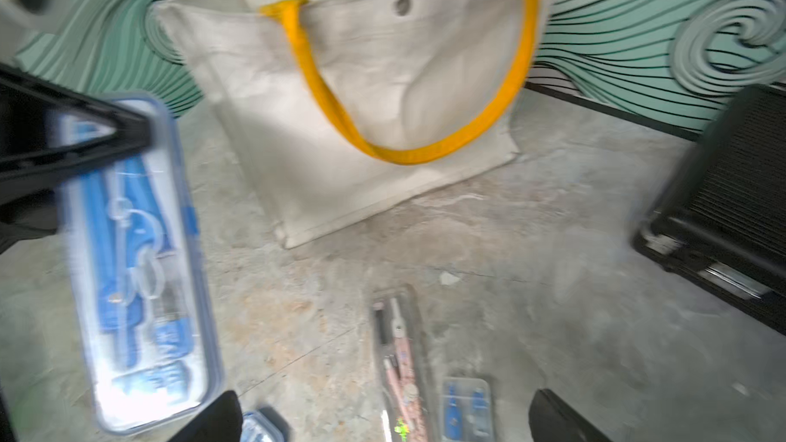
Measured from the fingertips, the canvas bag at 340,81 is 22 cm away.
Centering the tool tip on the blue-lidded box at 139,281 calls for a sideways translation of 13 cm to the left.
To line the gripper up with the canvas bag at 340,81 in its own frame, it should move 3 cm to the left and 9 cm up.
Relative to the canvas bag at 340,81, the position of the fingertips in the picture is lower.
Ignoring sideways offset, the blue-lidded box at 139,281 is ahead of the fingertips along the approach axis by 7 cm.
